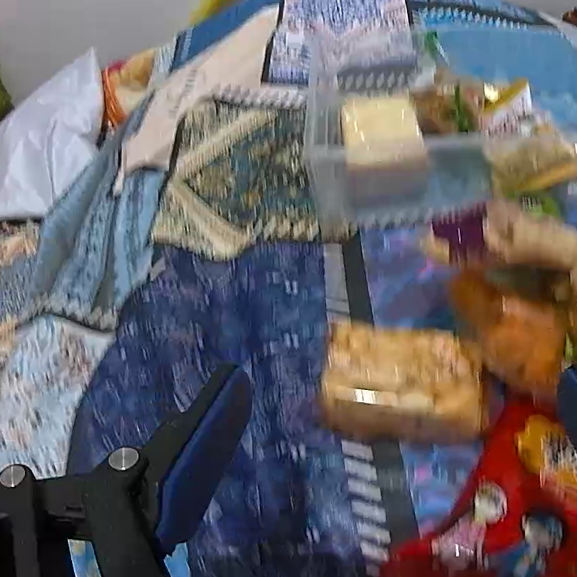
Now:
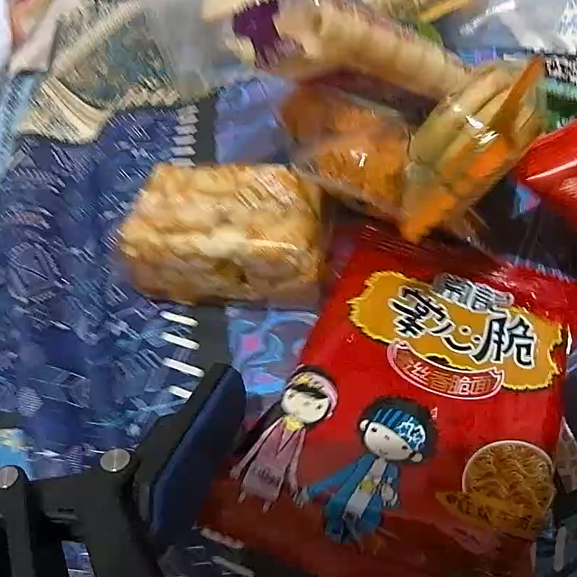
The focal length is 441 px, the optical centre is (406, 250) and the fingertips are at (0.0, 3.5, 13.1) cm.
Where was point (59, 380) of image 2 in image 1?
[238, 492]
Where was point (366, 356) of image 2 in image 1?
[523, 488]
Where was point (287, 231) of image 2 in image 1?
[463, 395]
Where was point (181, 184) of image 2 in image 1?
[365, 345]
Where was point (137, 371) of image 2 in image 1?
[319, 489]
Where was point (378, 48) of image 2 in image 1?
[545, 250]
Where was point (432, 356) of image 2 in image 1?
[567, 485]
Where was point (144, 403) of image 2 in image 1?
[326, 513]
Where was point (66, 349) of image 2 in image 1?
[238, 463]
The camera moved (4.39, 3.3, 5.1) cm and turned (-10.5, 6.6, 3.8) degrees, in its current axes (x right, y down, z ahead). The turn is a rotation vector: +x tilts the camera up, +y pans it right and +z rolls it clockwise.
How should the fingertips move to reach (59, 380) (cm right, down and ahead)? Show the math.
Match in image 1: (238, 492)
Lens distortion: too large to triangulate
Estimated depth ≈ 12.8 cm
Right of the camera ≈ -13.7 cm
Down from the camera ≈ 5.1 cm
Offset = (right, down, depth) − fingertips = (-13.7, 5.1, 12.8) − (0.0, 3.5, 13.1) = (-13.7, 1.6, -0.3) cm
Between the fingers? no
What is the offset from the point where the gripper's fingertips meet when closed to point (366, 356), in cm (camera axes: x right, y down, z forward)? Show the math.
Match in image 1: (523, 488)
Lens distortion: too large to triangulate
Estimated depth ≈ 11.8 cm
Right of the camera = (x − centre x) × depth ÷ focal length = (366 − 406) × 11.8 ÷ 441 = -1.1 cm
Down from the camera = (y − centre y) × depth ÷ focal length = (356 − 250) × 11.8 ÷ 441 = 2.8 cm
Offset = (right, down, depth) − fingertips = (-1.1, 2.8, 11.8) − (0.0, 3.5, 13.1) = (-1.1, -0.7, -1.3) cm
Between the fingers? yes
